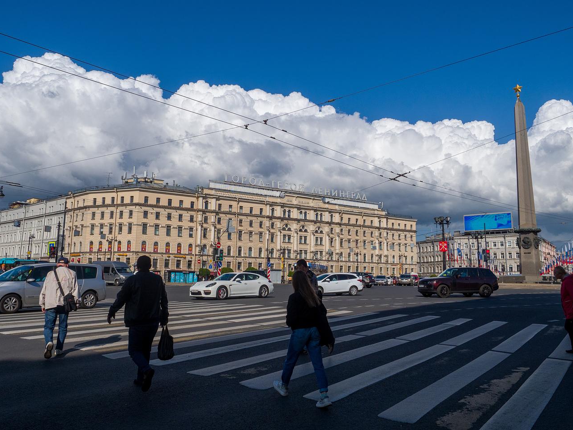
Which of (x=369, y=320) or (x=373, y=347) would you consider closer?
(x=373, y=347)

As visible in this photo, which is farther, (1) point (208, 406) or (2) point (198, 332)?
(2) point (198, 332)

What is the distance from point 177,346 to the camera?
368 inches

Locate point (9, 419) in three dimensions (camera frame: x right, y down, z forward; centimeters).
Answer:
(-293, 216, 489)

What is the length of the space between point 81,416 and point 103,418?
0.26 meters

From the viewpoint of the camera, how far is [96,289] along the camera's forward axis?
61.4ft

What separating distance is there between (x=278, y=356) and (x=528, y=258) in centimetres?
4687

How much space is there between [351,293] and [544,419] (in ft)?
92.0

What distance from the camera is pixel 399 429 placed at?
4.78 meters

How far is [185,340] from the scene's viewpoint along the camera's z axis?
1016 centimetres

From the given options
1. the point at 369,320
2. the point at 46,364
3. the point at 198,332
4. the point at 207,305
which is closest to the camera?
the point at 46,364

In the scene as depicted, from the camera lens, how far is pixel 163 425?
15.6 ft

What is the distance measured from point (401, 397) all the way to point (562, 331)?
27.9 feet

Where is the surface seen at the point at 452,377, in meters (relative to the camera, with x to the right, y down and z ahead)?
(2.48, 2.43, 7.04)

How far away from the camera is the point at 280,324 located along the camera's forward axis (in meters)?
13.2

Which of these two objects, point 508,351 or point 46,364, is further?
point 508,351

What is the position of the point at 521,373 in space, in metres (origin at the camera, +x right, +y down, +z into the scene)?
(3.69, 2.49, 7.39)

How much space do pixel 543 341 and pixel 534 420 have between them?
6219 millimetres

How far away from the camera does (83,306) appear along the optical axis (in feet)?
59.9

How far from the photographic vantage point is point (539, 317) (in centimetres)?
1560

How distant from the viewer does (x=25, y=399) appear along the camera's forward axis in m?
5.62

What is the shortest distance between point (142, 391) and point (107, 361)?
2.21 m

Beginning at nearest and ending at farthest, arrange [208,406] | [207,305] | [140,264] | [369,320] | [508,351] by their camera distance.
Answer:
[208,406] → [140,264] → [508,351] → [369,320] → [207,305]
